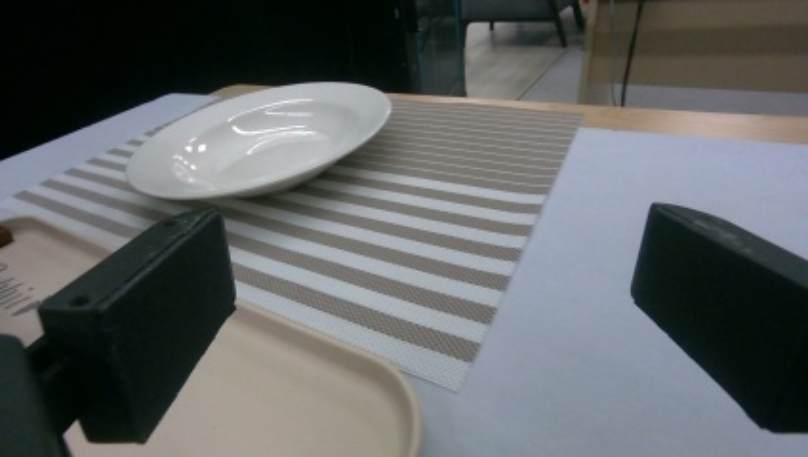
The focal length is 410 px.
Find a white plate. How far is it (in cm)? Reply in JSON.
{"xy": [256, 143], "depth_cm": 38.7}
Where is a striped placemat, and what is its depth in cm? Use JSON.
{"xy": [378, 252], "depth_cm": 24.5}
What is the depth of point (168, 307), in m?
0.067
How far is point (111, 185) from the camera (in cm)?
37.4
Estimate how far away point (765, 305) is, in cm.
6.4
